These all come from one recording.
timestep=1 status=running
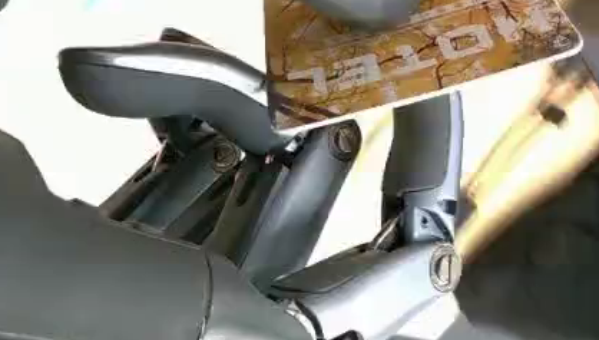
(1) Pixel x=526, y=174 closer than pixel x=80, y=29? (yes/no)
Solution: No.
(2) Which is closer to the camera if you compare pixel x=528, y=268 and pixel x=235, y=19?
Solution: It's pixel x=235, y=19.
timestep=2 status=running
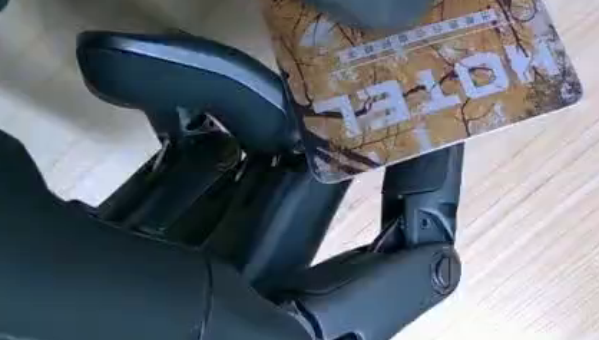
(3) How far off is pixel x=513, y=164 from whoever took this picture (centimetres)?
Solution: Somewhere near 20.9 centimetres.
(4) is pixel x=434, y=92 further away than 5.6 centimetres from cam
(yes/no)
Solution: Yes.
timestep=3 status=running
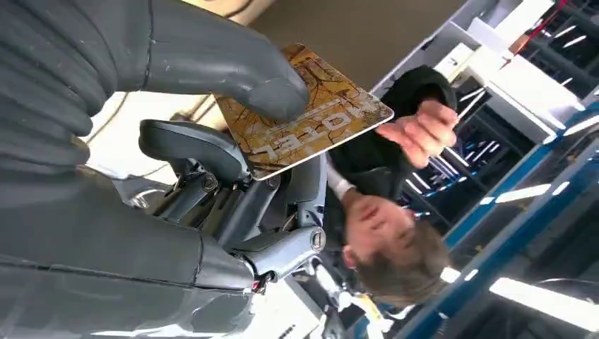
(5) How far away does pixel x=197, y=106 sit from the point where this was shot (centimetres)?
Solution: Depth: 55.3 centimetres.
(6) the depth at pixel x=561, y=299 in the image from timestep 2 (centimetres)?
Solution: 26.2 centimetres or so.
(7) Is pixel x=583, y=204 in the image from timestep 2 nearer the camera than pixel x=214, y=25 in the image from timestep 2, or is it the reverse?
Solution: That's pixel x=214, y=25 in the image from timestep 2.
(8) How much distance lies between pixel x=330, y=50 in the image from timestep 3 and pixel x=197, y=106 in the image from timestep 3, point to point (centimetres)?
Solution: I'd say 27.8 centimetres.
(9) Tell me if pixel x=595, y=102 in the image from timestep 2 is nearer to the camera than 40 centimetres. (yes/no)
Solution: Yes.
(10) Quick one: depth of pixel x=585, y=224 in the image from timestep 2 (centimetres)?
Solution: Its depth is about 23.5 centimetres.
